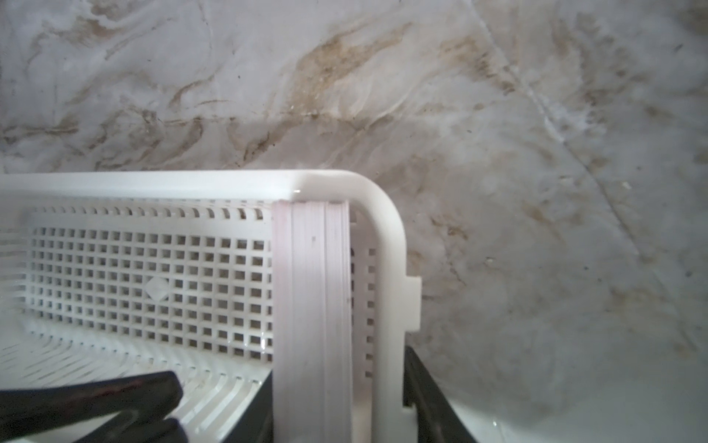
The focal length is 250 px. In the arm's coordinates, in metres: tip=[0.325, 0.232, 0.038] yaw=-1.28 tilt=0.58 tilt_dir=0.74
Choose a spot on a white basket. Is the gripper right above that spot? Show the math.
White basket: at (136, 256)
Spot straight below the gripper: (345, 361)
Offset right in the image ~ -0.120 m
Offset up in the image ~ 0.035 m
Image right, in the arm's axes = (cos(yaw), sin(yaw)) = (cos(-1.28), sin(-1.28)) = (0.287, -0.958)
Image up, in the arm's axes = (-sin(yaw), cos(yaw)) = (0.958, 0.287)
Move = offset right * image right + offset up * image up = -0.120 * (0.287, -0.958) + 0.035 * (0.958, 0.287) = (-0.001, 0.125) m
New position = tip + move = (0.325, 0.232) + (-0.001, 0.125) = (0.324, 0.357) m
Distance to move = sqrt((-0.001)**2 + 0.125**2) = 0.125 m
Lined up (within 0.02 m)? 0.125 >= 0.02, so no
